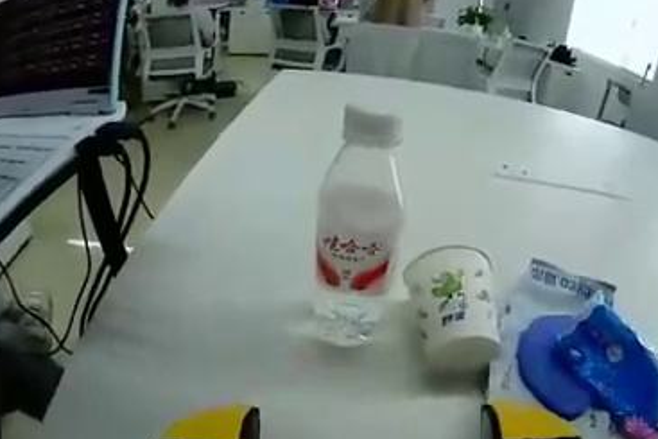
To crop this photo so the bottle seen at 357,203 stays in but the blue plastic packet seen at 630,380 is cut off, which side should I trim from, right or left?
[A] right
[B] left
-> A
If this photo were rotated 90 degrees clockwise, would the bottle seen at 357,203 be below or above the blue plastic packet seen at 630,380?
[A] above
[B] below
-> A
